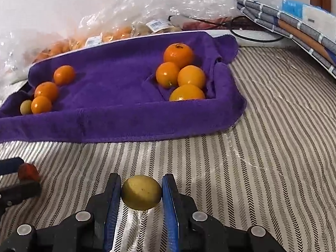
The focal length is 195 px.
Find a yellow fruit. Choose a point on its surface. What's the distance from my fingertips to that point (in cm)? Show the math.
Where the fingertips would meet: at (142, 183), depth ≈ 12.9 cm
Yellow fruit: at (140, 192), depth ≈ 10.8 cm
Ahead = object depth - fingertip depth = 10.8 - 12.9 = -2.1 cm
Right of the fingertips ≈ -0.1 cm
Down from the fingertips ≈ 0.0 cm
Distance = √(ahead² + right² + down²) = √((-2.1)² + (-0.1)² + 0.0²) = 2.1 cm
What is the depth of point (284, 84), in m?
0.203
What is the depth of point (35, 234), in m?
0.066
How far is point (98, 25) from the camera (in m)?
0.438
